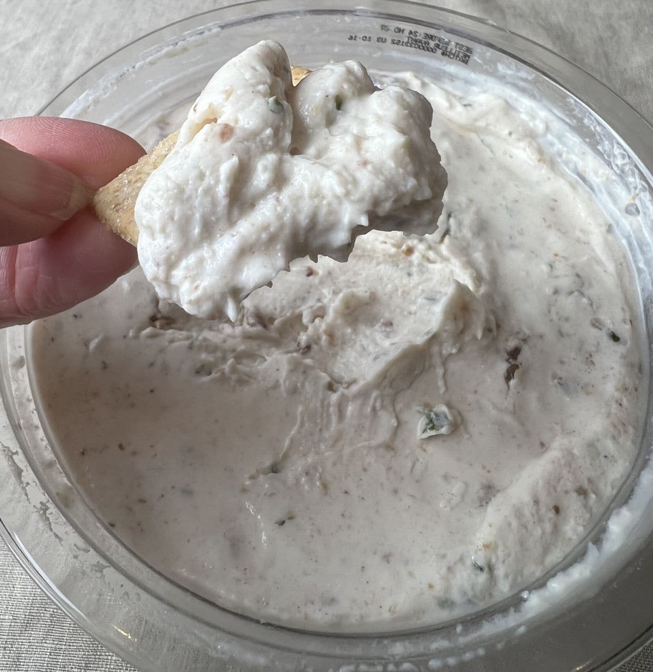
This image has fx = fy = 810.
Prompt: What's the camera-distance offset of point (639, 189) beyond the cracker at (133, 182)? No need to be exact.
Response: 4 cm

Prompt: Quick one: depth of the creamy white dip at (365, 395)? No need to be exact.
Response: 15 cm

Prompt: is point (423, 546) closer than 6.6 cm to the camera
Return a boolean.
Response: False

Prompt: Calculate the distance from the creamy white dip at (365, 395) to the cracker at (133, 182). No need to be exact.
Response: 6 cm

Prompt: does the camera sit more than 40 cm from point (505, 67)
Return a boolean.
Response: False

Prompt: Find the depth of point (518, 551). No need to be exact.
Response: 15 cm

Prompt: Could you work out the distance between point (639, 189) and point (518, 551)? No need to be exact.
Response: 8 cm

